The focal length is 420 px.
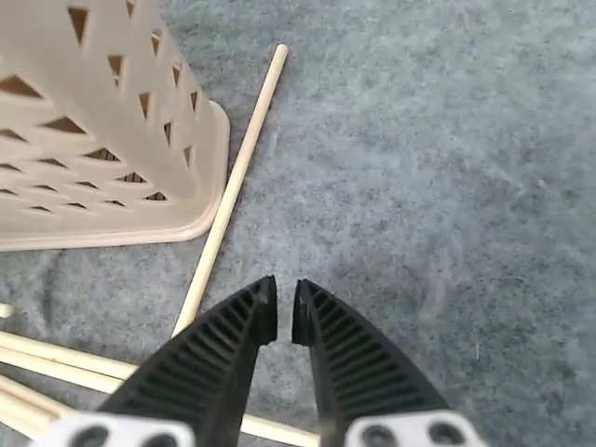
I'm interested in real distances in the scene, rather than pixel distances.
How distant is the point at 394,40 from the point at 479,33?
0.132ft

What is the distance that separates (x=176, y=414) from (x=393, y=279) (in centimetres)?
11.9

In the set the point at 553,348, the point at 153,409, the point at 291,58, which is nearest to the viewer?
the point at 153,409

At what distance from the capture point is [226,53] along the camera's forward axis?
247 mm

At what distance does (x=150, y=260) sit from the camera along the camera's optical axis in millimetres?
209

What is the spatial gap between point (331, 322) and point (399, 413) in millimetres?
32

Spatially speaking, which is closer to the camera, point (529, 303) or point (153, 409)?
point (153, 409)

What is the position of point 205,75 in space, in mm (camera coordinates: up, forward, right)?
(83, 246, -51)

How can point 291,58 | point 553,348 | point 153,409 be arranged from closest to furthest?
point 153,409 < point 553,348 < point 291,58

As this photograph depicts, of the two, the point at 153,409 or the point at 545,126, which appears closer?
the point at 153,409

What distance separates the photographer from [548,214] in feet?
0.568

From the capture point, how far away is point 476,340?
0.162 meters

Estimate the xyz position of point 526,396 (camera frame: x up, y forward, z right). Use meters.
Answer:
(-0.063, 0.152, 0.083)

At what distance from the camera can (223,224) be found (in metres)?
0.204

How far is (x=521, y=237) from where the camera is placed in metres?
0.172

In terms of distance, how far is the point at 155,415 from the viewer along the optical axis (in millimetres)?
79

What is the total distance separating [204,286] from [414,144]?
0.118 meters

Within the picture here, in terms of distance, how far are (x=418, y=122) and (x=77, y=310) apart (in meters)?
0.189

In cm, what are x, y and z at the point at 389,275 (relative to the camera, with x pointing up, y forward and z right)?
(-2.4, 18.0, 4.1)

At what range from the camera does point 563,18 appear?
0.199 meters

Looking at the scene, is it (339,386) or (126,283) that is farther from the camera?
(126,283)

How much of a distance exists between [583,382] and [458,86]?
13.4 cm

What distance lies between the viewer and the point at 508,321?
161mm
